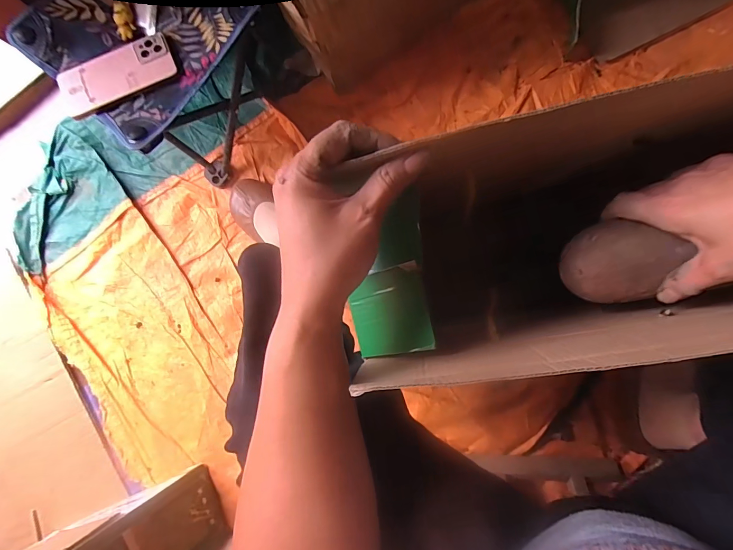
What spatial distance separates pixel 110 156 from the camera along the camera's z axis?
2.433ft

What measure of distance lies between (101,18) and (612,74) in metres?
0.793

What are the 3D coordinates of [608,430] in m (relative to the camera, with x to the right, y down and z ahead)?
(0.396, 0.255, 0.621)

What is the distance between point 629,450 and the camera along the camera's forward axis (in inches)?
23.98

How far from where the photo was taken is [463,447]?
0.639 m

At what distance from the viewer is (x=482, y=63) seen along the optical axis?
0.664 meters

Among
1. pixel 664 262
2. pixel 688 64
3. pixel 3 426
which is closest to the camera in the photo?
pixel 664 262

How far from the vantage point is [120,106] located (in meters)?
0.531

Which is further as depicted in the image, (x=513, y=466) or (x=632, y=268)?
(x=513, y=466)

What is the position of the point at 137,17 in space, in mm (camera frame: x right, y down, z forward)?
(-325, -366, 537)

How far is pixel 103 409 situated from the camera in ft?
2.383

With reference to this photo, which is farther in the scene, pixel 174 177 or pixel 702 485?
pixel 174 177

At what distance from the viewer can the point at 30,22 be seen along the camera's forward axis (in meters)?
0.526

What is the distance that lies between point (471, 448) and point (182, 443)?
527 millimetres

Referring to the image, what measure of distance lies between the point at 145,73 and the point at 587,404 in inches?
33.30

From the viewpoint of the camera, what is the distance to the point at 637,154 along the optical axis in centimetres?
31.0

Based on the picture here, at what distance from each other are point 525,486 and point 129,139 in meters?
0.774

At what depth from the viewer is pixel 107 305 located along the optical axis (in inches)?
29.22

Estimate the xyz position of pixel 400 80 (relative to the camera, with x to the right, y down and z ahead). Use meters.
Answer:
(0.061, -0.344, 0.668)

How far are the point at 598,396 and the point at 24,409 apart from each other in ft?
3.375

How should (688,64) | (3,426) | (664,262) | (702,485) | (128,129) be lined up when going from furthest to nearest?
(3,426), (688,64), (128,129), (702,485), (664,262)

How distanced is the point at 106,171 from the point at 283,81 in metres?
0.389
